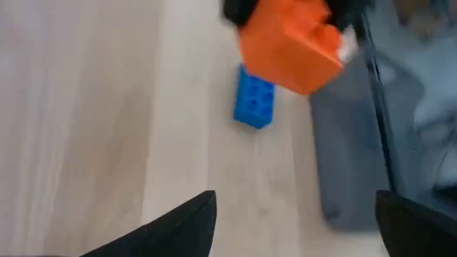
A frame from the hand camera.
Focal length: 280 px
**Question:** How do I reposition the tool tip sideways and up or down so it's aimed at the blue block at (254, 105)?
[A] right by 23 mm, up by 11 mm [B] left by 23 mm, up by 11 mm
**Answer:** [B]

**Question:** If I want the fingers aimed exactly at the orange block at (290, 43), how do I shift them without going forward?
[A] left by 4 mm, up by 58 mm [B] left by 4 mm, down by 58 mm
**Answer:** [A]

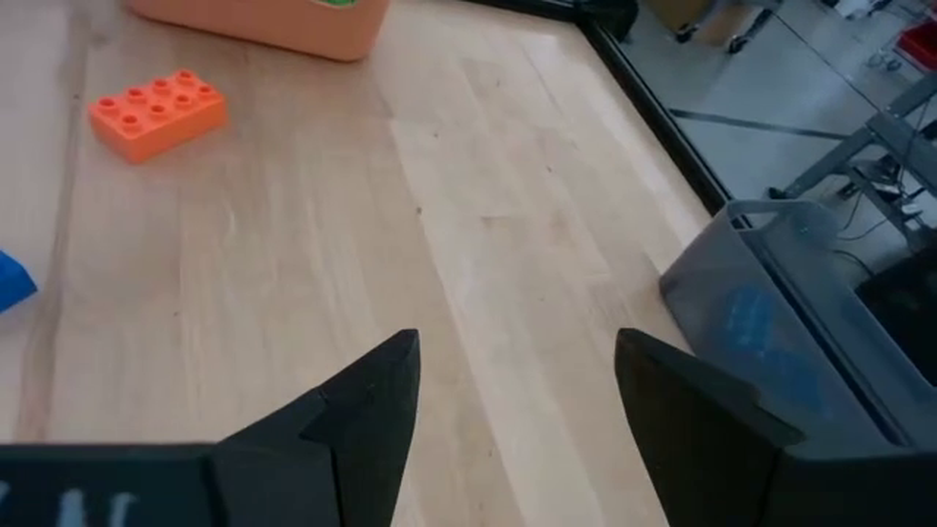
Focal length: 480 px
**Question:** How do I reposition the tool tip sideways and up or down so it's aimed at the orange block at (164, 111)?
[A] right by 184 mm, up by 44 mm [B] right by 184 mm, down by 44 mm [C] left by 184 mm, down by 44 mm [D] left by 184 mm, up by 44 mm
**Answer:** [D]

